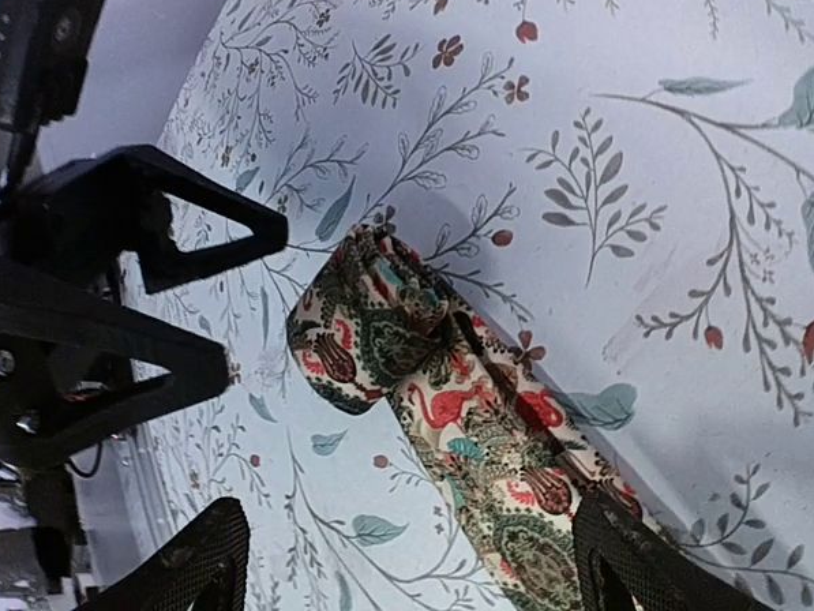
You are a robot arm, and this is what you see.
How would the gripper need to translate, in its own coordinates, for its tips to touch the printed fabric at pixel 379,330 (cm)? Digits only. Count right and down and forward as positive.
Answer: (-0.9, -1.3, 6.0)
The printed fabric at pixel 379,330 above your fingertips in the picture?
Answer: yes
